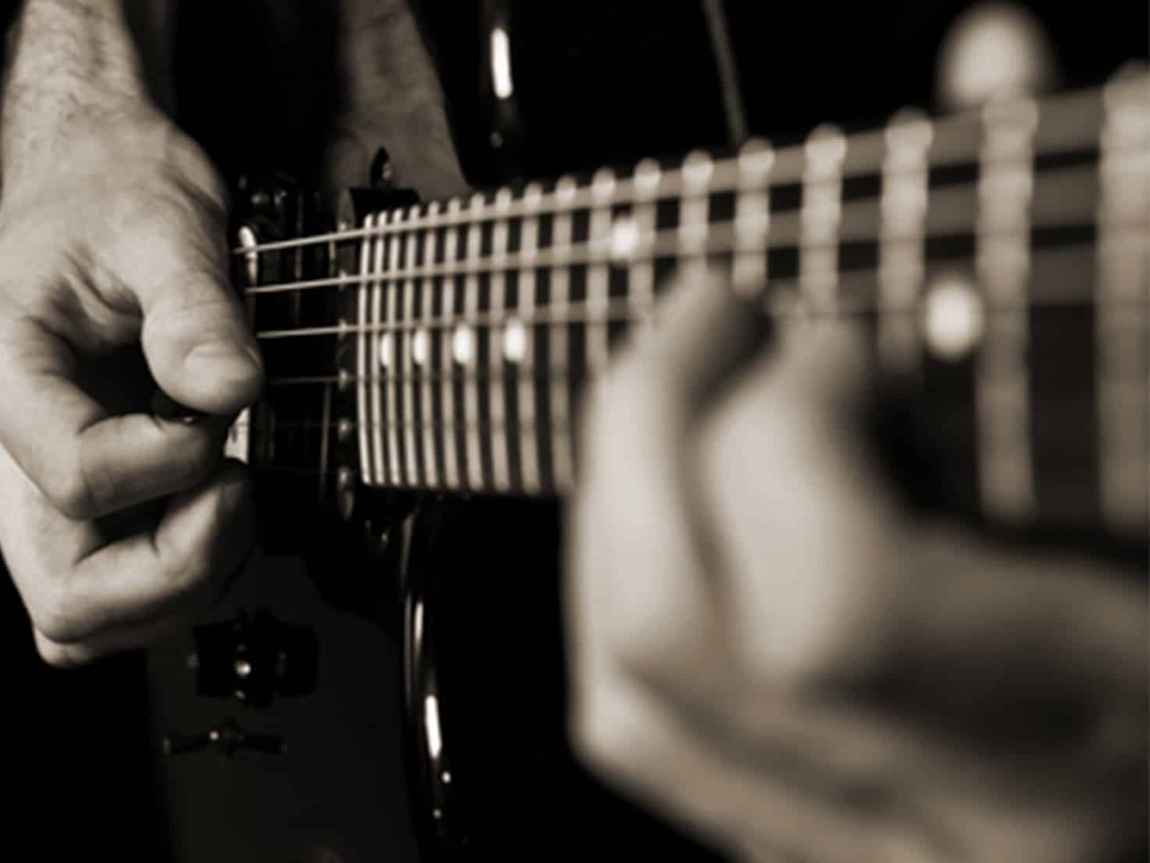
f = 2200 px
Query: Say whether pixel (565,438) sits closer to the lens than pixel (810,555) does. Return a boolean.
Result: False
Query: Estimate the real-world distance between the guitar string located at (780,307) and pixel (565,438). Measure in cm. Just the number.
Result: 5.7
Query: How far from the camera would you say the guitar string located at (780,307) is, in cm? Just the number.
Result: 32.3
